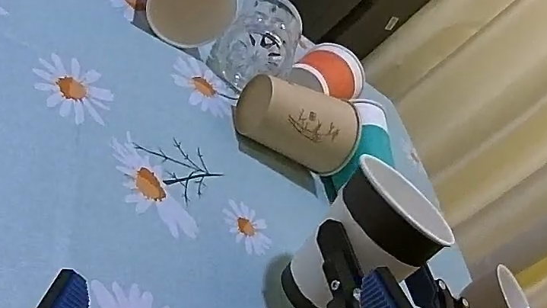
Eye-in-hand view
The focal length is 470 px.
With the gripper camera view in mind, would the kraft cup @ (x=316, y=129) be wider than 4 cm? yes
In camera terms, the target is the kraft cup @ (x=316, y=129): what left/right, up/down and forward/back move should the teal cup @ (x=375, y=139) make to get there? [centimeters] left by 6.4 cm, then up by 0.6 cm, then back by 4.6 cm
